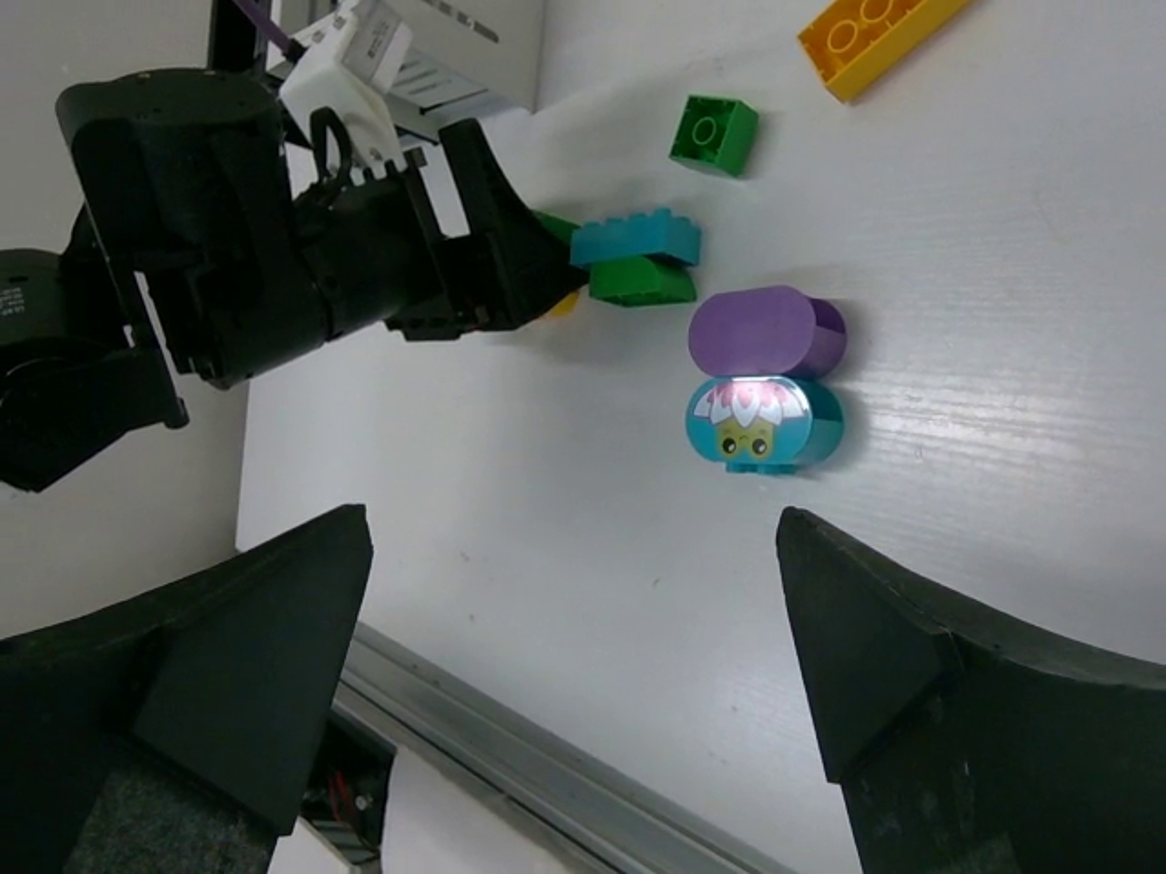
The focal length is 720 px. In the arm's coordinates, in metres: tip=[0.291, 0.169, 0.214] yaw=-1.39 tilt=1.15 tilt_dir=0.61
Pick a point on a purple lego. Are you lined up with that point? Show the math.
Purple lego: pixel (758, 332)
Where the gripper would land if it went straight down: (919, 517)
Offset right in the picture ≈ -0.052 m
Offset up in the picture ≈ 0.080 m
Picture right, in the arm's axes = (cos(yaw), sin(yaw)) = (cos(-1.39), sin(-1.39)) = (0.180, -0.984)
Picture up, in the arm's axes = (-sin(yaw), cos(yaw)) = (0.984, 0.180)
Move = offset right × picture right + offset up × picture up = -0.052 × (0.180, -0.984) + 0.080 × (0.984, 0.180) = (0.069, 0.066) m
Goal = tip + move = (0.291, 0.169) + (0.069, 0.066) = (0.360, 0.235) m
Length of the move = √(0.069² + 0.066²) = 0.095 m
Lined up (within 0.02 m)? 0.095 ≥ 0.02, so no
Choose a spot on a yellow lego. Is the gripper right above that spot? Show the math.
Yellow lego: pixel (860, 37)
Where the gripper would land if it went straight down: (919, 517)
Offset right in the picture ≈ -0.005 m
Offset up in the picture ≈ 0.199 m
Picture right, in the arm's axes = (cos(yaw), sin(yaw)) = (cos(-1.39), sin(-1.39)) = (0.180, -0.984)
Picture up, in the arm's axes = (-sin(yaw), cos(yaw)) = (0.984, 0.180)
Move = offset right × picture right + offset up × picture up = -0.005 × (0.180, -0.984) + 0.199 × (0.984, 0.180) = (0.195, 0.041) m
Goal = tip + move = (0.291, 0.169) + (0.195, 0.041) = (0.486, 0.210) m
Length of the move = √(0.195² + 0.041²) = 0.199 m
Lined up (within 0.02 m)? 0.199 ≥ 0.02, so no
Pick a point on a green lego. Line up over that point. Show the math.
Green lego: pixel (718, 126)
Where the gripper would land if it went straight down: (919, 517)
Offset right in the picture ≈ -0.076 m
Offset up in the picture ≈ 0.187 m
Picture right, in the arm's axes = (cos(yaw), sin(yaw)) = (cos(-1.39), sin(-1.39)) = (0.180, -0.984)
Picture up, in the arm's axes = (-sin(yaw), cos(yaw)) = (0.984, 0.180)
Move = offset right × picture right + offset up × picture up = -0.076 × (0.180, -0.984) + 0.187 × (0.984, 0.180) = (0.170, 0.108) m
Goal = tip + move = (0.291, 0.169) + (0.170, 0.108) = (0.461, 0.277) m
Length of the move = √(0.170² + 0.108²) = 0.201 m
Lined up before moving (within 0.02 m)? 0.201 ≥ 0.02, so no
